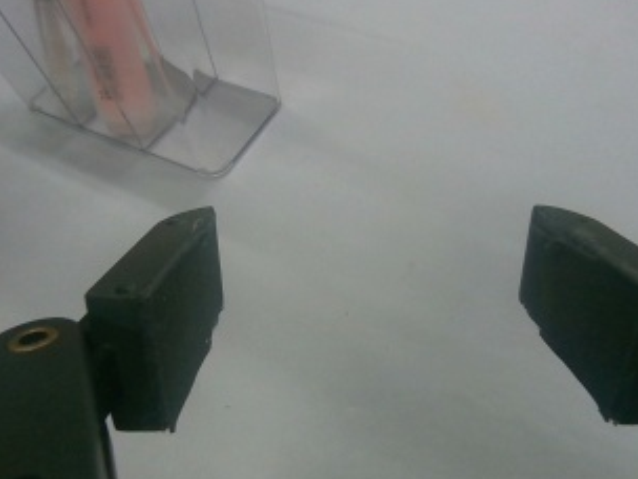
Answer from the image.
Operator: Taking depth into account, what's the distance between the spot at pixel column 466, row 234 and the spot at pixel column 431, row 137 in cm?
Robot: 5.5
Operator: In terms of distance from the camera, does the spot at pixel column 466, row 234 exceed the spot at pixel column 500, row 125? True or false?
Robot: False
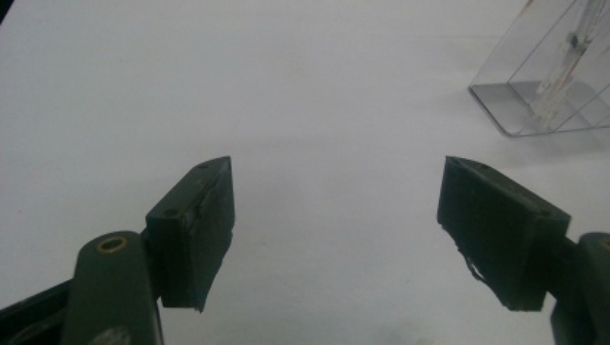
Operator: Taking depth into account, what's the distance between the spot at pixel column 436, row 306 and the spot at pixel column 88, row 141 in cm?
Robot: 20.4
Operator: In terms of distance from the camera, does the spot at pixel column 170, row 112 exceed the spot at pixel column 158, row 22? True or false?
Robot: False
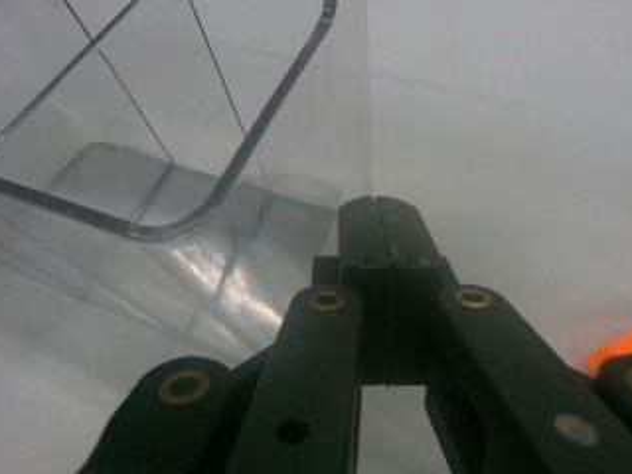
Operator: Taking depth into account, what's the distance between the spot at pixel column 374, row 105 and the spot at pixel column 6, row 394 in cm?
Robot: 15.9
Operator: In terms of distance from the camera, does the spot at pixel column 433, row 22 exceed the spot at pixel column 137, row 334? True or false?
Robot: True
